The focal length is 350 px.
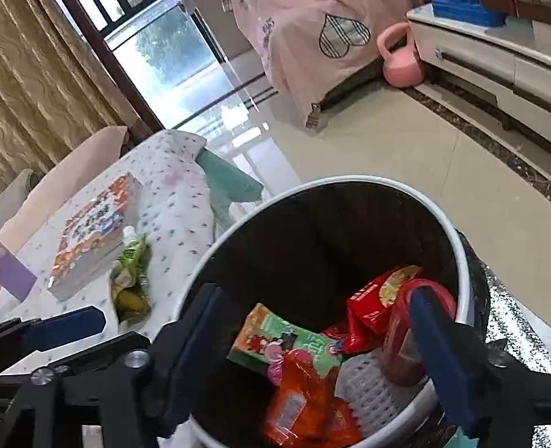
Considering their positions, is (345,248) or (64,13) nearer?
(345,248)

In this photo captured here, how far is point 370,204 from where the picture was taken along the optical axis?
0.798 feet

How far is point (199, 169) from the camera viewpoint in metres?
0.567

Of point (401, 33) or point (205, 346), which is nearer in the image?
point (205, 346)

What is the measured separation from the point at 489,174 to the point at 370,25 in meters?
0.760

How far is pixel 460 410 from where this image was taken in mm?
67

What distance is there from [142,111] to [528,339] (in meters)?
2.463

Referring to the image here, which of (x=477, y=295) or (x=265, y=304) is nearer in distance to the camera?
(x=477, y=295)

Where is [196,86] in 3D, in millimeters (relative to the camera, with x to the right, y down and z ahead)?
(-808, -1338, 3205)

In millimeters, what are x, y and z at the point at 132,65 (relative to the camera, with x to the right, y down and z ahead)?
(-1601, -1670, 3267)

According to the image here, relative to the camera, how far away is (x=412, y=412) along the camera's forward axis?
0.121m

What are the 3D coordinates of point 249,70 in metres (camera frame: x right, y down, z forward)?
(-0.240, -1.290, 2.744)

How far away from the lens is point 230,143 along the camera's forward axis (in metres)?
1.767

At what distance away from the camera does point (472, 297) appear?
0.469ft

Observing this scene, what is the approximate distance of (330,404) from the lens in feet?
0.698

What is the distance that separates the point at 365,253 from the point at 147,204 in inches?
12.39

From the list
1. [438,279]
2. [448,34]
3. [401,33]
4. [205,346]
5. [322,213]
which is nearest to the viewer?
[205,346]

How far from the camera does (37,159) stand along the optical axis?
212.0 centimetres

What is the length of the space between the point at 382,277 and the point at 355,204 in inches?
2.52

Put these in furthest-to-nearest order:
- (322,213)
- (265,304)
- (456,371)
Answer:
(265,304), (322,213), (456,371)

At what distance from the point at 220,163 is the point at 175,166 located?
19.5 cm

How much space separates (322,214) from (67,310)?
365 millimetres

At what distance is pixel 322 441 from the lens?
196mm
